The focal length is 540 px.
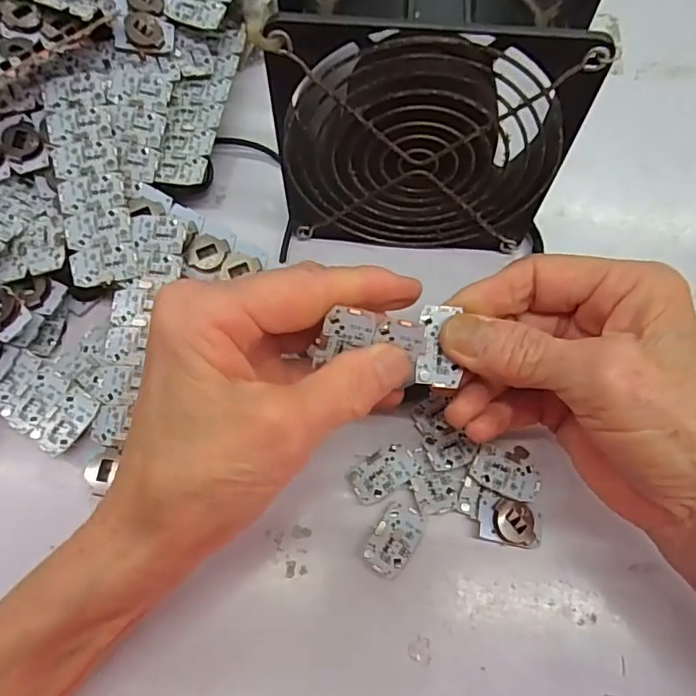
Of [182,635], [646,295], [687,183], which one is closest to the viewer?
[646,295]

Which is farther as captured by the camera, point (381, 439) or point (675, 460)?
point (381, 439)

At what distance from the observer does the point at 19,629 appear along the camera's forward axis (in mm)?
158

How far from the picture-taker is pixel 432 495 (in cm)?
23.0

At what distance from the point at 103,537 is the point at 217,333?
7.0 centimetres

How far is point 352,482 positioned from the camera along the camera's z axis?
23.3 centimetres

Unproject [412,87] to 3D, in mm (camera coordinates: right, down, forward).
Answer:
(23, -92, 199)

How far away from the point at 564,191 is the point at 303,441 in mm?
226

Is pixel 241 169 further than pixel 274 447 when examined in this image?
Yes

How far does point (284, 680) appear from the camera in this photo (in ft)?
0.679

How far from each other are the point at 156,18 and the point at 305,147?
0.134m

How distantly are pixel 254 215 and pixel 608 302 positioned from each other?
18.7 cm

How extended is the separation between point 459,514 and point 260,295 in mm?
131

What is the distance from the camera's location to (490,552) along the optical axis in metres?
0.225

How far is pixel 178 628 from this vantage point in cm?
21.2

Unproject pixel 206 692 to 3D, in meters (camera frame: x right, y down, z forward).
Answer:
(-0.055, 0.134, 0.203)

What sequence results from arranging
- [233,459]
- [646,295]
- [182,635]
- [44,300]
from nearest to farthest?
[233,459]
[646,295]
[182,635]
[44,300]

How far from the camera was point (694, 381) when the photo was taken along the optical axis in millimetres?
162

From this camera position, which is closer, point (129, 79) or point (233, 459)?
point (233, 459)

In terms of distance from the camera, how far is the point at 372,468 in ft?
0.768

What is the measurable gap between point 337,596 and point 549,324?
0.139 m

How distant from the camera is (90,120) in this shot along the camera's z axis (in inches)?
10.59

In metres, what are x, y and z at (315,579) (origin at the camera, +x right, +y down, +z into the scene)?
(-0.013, 0.097, 0.222)
